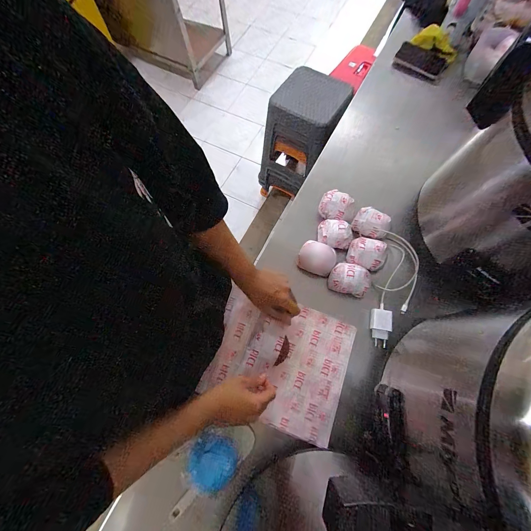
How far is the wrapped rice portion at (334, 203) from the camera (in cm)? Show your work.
Opposite edges: (318, 205), (354, 205)
True size ≈ 8.9 cm
Apparent size = 354 - 318 = 36 px
Focal length ≈ 260 px
Depth = focal length · true size / apparent size = 260 · 8.9 / 36 = 64.3 cm
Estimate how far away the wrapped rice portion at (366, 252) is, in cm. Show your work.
Opposite edges: (348, 247), (385, 259)
True size ≈ 8.9 cm
Apparent size = √((385 - 348)² + (259 - 247)²) = 39 px
Depth = focal length · true size / apparent size = 260 · 8.9 / 39 = 59.3 cm
